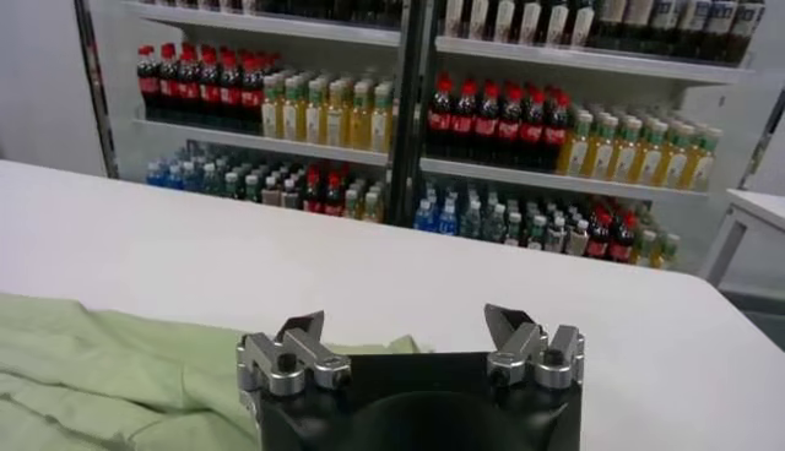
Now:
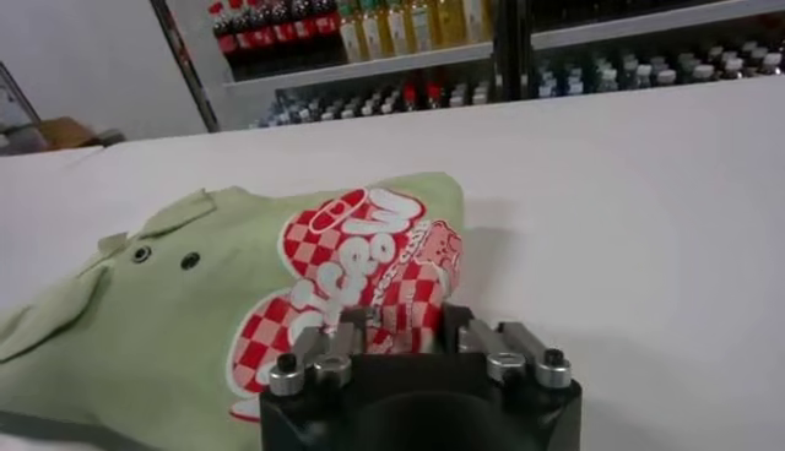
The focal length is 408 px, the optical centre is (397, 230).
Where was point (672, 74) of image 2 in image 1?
[519, 216]
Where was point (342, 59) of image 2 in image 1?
[258, 131]
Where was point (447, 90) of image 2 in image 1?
[346, 181]
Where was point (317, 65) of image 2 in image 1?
[232, 129]
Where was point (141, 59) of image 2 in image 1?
[45, 62]
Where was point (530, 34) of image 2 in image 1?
[420, 157]
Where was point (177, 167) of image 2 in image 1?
[55, 203]
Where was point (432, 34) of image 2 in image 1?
[341, 134]
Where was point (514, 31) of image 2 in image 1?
[406, 152]
